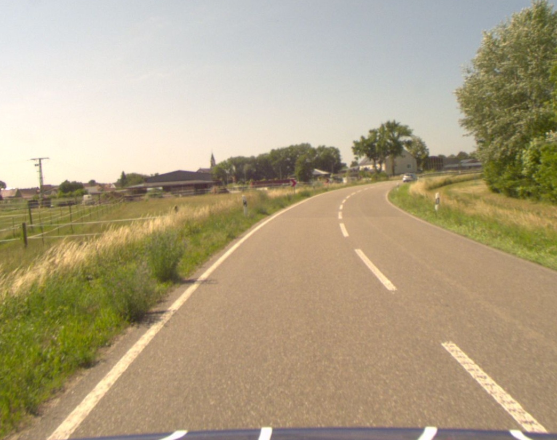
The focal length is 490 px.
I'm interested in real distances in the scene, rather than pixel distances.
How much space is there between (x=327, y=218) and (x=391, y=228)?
13.5ft

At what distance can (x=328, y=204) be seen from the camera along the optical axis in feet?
94.1

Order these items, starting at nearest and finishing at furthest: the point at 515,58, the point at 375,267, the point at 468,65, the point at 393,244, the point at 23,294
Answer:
the point at 23,294 → the point at 375,267 → the point at 393,244 → the point at 515,58 → the point at 468,65

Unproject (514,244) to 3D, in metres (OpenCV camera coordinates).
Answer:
(5.29, 0.53, 11.08)

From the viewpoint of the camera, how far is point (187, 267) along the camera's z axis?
910 centimetres

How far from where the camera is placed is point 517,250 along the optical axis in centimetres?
1045

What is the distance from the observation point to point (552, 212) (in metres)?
26.1

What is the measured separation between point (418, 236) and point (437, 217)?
3.84m

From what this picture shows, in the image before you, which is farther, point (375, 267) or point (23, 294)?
point (375, 267)

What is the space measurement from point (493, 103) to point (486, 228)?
2524 cm

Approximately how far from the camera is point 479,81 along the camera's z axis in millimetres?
35637

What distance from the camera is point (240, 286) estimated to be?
7656mm

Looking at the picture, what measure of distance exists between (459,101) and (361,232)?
1003 inches

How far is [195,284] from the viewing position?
7956mm

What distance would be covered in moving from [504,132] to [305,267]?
1219 inches

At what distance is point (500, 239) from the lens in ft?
37.8

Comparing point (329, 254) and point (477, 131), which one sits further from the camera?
point (477, 131)

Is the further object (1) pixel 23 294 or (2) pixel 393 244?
(2) pixel 393 244

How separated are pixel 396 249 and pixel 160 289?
19.5 ft

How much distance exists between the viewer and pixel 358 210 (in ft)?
77.8

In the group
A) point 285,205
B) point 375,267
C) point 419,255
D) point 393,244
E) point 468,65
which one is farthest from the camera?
point 468,65

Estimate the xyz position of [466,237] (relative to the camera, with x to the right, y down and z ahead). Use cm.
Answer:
(503, 45, 1317)

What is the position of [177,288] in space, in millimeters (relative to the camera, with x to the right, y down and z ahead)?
(-1559, 1051, 7588)
